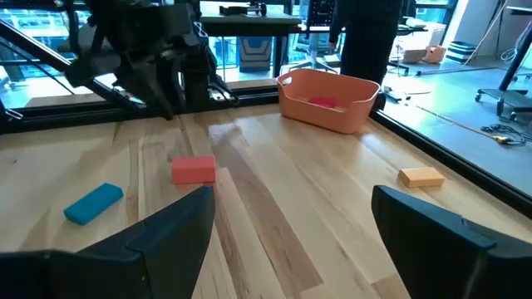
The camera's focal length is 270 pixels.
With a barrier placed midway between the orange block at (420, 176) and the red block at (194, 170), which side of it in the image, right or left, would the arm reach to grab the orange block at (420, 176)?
right

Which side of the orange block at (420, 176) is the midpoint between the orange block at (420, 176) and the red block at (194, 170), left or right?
left

